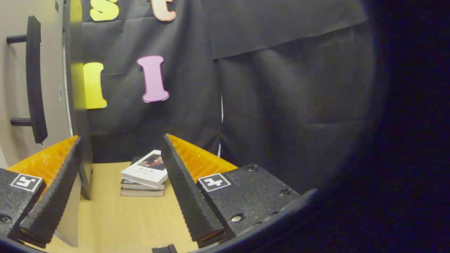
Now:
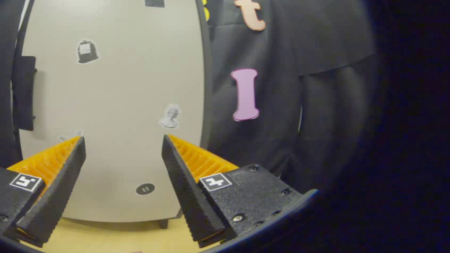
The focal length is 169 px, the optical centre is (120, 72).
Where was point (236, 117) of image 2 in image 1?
[145, 99]
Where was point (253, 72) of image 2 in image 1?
[159, 59]
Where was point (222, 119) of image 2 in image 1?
[132, 102]
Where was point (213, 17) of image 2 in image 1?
[123, 12]
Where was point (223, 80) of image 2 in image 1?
[130, 67]
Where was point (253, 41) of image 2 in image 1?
[162, 31]
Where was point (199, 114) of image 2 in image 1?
[65, 94]
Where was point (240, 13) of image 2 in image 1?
[150, 6]
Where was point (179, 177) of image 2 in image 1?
on the gripper
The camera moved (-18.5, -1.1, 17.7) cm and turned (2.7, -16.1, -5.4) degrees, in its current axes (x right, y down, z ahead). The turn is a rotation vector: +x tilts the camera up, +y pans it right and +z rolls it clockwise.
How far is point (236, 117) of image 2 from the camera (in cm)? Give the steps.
Same point in image 1: (145, 99)
Lens distortion: too large to triangulate
Depth by eye ~ 64.8 cm
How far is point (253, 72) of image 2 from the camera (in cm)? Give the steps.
Same point in image 1: (159, 59)
Lens distortion: too large to triangulate
Depth by eye ~ 66.1 cm
